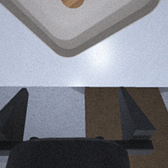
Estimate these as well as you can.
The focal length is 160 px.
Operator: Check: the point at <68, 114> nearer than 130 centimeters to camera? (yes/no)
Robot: no
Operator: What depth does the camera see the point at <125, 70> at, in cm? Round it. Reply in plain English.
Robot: Its depth is about 44 centimeters.
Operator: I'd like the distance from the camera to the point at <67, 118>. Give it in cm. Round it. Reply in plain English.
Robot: Its depth is about 232 centimeters.
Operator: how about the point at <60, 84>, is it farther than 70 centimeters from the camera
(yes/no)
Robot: no
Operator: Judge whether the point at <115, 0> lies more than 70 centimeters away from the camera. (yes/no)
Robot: no
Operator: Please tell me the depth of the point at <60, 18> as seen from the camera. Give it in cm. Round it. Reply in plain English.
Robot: Maybe 32 centimeters.
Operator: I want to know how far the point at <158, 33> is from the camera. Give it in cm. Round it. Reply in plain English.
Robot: Roughly 35 centimeters from the viewpoint.
